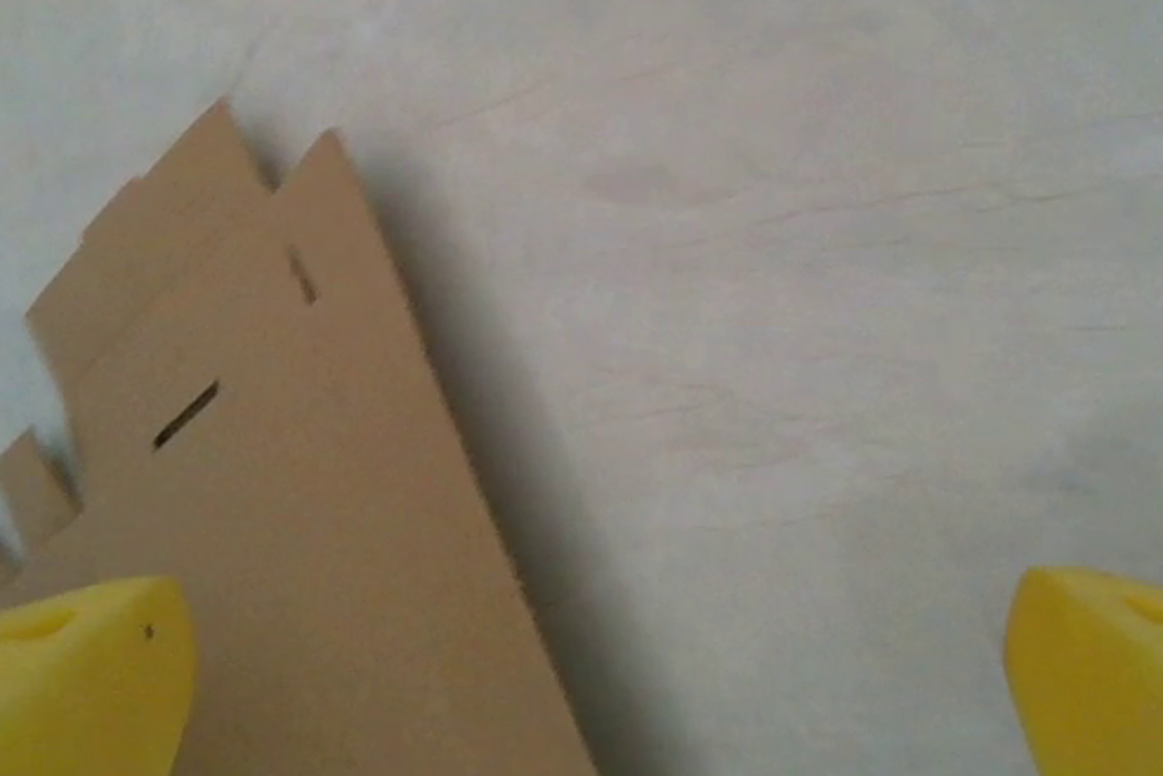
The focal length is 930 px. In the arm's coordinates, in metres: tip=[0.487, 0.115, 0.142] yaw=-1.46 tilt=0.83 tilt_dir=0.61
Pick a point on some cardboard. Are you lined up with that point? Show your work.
Cardboard: pixel (274, 463)
Going straight down, the gripper lands at: (866, 557)
Gap right in the image ≈ -0.169 m
Gap up in the image ≈ 0.025 m
Image right, in the arm's axes = (cos(yaw), sin(yaw)) = (cos(-1.46), sin(-1.46)) = (0.111, -0.994)
Image up, in the arm's axes = (-sin(yaw), cos(yaw)) = (0.994, 0.111)
Move = gap right × image right + gap up × image up = -0.169 × (0.111, -0.994) + 0.025 × (0.994, 0.111) = (0.006, 0.171) m
Goal = tip + move = (0.487, 0.115) + (0.006, 0.171) = (0.493, 0.286) m
Length of the move = √(0.006² + 0.171²) = 0.171 m
Lined up (within 0.02 m)? 0.171 ≥ 0.02, so no
